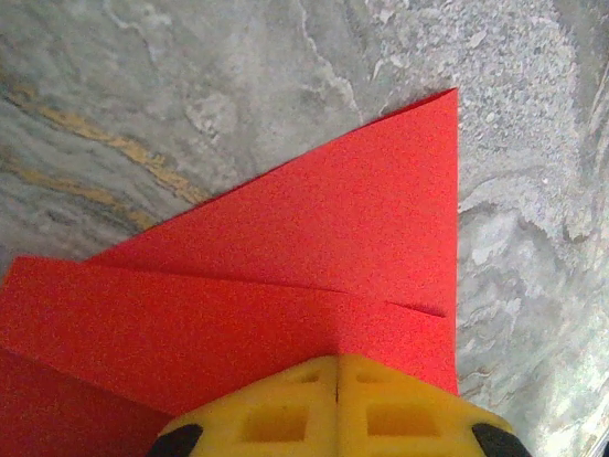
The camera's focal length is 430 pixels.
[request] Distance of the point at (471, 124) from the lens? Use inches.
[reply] Maybe 3.9 inches.
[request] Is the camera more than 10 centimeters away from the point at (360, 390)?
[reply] No.
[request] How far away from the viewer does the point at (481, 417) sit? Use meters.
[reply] It's roughly 0.064 meters from the lens.
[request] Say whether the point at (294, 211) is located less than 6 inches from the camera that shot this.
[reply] Yes.
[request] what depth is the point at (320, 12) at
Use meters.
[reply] About 0.063 meters from the camera.
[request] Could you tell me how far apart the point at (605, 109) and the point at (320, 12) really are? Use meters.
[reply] It's about 0.139 meters.
